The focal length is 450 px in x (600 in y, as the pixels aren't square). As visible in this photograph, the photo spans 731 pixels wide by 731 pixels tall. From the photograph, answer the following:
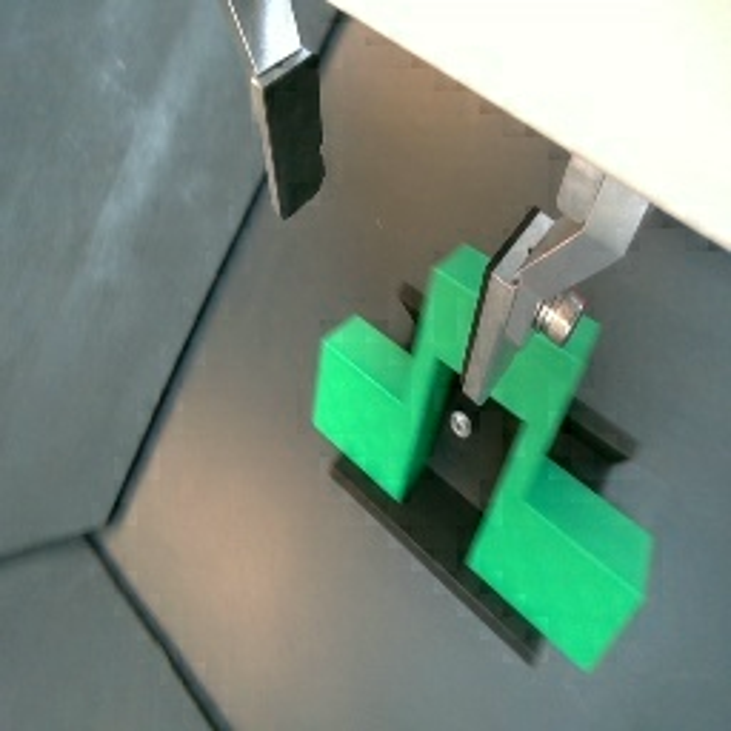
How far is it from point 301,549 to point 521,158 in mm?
227

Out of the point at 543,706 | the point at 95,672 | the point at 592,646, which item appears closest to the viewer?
the point at 592,646

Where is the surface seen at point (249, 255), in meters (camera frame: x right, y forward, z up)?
(-0.079, 0.327, 0.060)

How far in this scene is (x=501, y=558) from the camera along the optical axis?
204 mm

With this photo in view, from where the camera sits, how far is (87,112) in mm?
287

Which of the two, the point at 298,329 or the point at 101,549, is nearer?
the point at 298,329

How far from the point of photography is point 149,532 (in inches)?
12.69

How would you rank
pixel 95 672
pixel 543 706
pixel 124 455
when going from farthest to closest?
pixel 124 455 > pixel 95 672 > pixel 543 706

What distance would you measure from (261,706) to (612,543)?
0.707 ft

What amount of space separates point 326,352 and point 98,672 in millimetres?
223

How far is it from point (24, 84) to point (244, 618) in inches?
11.31

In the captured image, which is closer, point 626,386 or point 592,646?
point 592,646

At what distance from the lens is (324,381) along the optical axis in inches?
9.43

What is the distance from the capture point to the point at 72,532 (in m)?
0.321

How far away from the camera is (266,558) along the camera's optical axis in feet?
0.943

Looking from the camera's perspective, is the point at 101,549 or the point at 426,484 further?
the point at 101,549

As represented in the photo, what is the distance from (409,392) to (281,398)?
122 mm

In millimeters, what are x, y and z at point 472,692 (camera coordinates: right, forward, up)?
(61, 235, -131)

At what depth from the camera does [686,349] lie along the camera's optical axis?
226 millimetres

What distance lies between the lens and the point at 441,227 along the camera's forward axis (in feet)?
0.920

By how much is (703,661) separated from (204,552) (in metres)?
0.284

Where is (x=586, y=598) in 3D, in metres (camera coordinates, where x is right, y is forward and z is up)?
(0.095, 0.183, -0.073)

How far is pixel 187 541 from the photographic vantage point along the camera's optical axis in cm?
31.0
